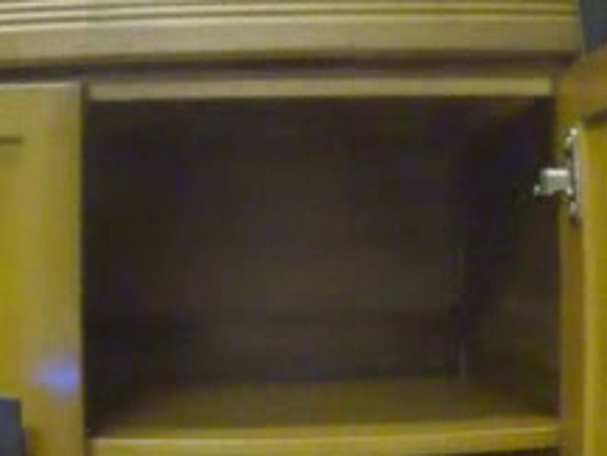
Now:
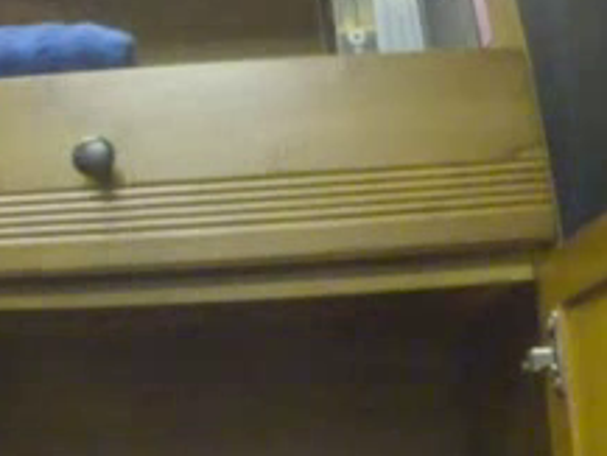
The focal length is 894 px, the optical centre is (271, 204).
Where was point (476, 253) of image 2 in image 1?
[491, 61]
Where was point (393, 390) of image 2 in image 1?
[386, 216]
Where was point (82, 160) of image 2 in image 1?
out of view
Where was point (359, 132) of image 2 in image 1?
out of view
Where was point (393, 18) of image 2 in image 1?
out of view
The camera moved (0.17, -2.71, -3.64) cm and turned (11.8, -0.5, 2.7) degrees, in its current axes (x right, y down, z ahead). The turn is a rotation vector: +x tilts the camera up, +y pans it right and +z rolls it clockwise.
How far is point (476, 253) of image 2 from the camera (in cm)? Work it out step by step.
Match in image 1: (491, 61)
Lens distortion: too large to triangulate
Estimated depth ≈ 52.9 cm
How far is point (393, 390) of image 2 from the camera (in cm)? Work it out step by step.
Match in image 1: (386, 216)
Lens distortion: too large to triangulate
Estimated depth ≈ 84.6 cm
